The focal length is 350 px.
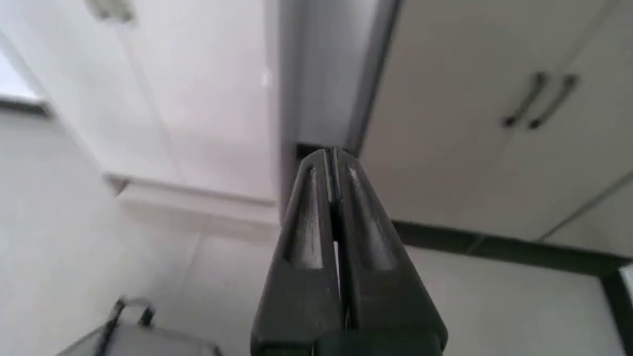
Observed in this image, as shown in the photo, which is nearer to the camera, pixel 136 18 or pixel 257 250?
pixel 136 18

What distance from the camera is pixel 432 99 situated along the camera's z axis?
2.170 ft

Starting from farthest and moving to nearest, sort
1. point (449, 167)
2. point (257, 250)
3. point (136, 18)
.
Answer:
point (257, 250)
point (449, 167)
point (136, 18)

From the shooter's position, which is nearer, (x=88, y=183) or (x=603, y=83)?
(x=603, y=83)

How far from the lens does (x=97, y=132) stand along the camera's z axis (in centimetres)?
85.1

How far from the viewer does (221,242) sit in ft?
3.697

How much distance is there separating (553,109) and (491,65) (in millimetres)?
165

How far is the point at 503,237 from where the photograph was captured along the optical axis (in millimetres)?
1057

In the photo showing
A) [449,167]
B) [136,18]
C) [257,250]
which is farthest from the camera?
[257,250]

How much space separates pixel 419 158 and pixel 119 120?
2.320 feet

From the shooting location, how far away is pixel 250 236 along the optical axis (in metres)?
1.141

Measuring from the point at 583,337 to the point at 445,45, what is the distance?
1.004 metres

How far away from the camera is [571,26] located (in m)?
0.530

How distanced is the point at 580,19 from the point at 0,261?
1573 mm

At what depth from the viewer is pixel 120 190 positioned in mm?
1146

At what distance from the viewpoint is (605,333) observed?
1.045 m

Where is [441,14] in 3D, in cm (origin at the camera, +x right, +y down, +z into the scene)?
(18.8, -24.8, 53.2)

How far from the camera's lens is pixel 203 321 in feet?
3.284

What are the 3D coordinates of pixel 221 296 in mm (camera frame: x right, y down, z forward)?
(-287, 358, 1039)

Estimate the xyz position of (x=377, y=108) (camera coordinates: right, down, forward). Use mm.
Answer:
(119, -137, 688)

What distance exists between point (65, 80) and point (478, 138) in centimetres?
88.0

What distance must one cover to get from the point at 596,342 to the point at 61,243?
166.7cm
